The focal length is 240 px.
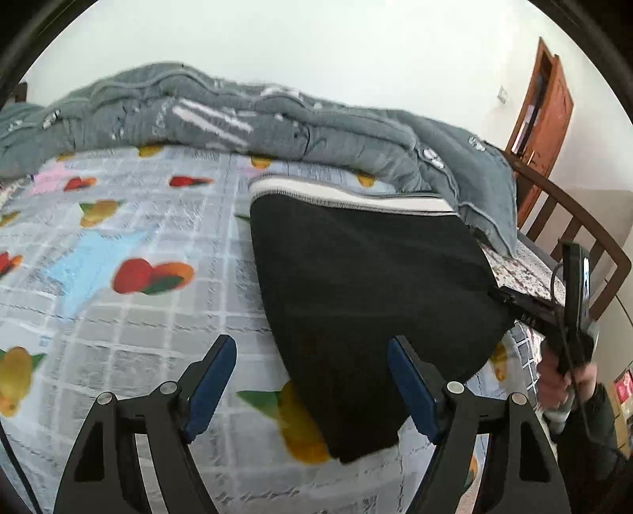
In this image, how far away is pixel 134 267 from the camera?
185 millimetres

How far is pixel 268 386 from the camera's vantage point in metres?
0.15

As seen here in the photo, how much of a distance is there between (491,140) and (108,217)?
1.62 m

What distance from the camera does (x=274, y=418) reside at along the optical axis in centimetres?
13.1

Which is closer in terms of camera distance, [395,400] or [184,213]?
[395,400]

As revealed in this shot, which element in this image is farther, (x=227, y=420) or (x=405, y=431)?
(x=405, y=431)

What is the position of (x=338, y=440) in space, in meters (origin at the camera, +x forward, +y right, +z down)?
(0.126, 0.015, 0.104)

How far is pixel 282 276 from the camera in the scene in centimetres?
19.7

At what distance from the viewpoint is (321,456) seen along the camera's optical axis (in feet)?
0.40

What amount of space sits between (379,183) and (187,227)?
0.46 meters

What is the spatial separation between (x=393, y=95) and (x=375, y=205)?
0.72 m

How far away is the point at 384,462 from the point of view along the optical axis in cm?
12.8

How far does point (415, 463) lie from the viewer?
0.13m

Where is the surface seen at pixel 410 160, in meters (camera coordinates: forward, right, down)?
(0.526, 0.240, -0.281)

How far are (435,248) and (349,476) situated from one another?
0.26 m

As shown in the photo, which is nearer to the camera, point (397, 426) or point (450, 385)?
point (450, 385)

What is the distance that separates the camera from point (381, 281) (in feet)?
0.71
